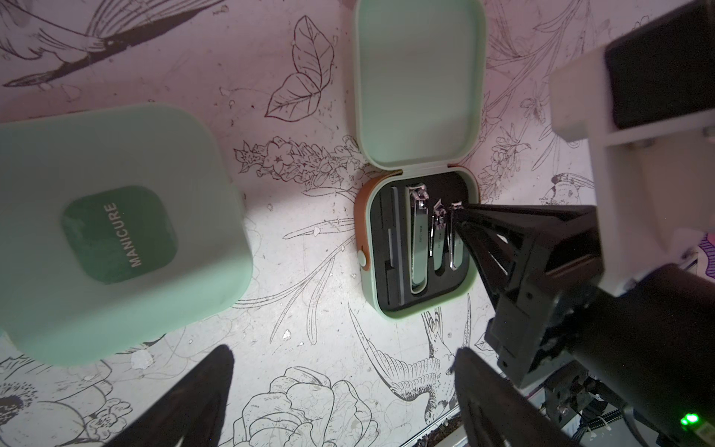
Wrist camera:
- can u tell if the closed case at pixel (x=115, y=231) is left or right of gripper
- left
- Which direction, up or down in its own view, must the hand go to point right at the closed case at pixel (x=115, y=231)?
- up
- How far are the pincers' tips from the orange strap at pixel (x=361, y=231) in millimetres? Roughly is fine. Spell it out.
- one hundred two millimetres
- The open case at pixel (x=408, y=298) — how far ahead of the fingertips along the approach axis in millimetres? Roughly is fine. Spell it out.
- ninety-six millimetres
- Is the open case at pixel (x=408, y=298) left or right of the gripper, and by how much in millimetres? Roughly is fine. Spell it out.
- right: fifty-two millimetres
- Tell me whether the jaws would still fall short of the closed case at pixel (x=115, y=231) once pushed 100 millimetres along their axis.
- no
